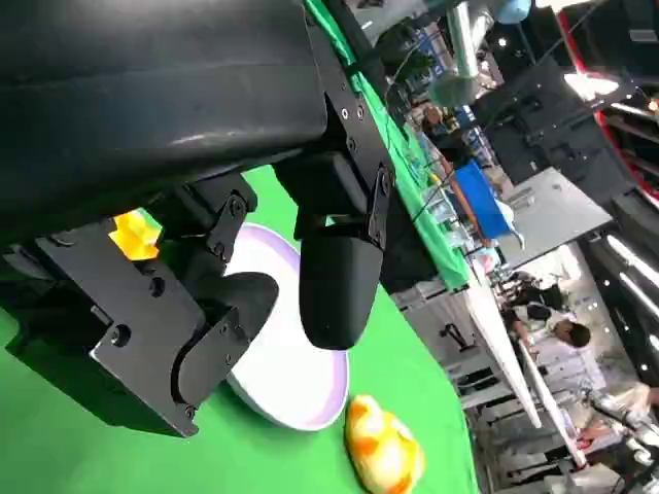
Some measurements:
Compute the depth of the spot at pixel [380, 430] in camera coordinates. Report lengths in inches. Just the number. 16.0
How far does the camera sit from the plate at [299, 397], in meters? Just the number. 0.361
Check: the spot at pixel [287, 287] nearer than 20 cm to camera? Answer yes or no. no
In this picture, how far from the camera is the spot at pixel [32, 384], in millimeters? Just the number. 193
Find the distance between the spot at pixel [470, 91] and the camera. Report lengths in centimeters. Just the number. 178.9
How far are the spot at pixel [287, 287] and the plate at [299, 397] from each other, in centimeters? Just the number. 12.0
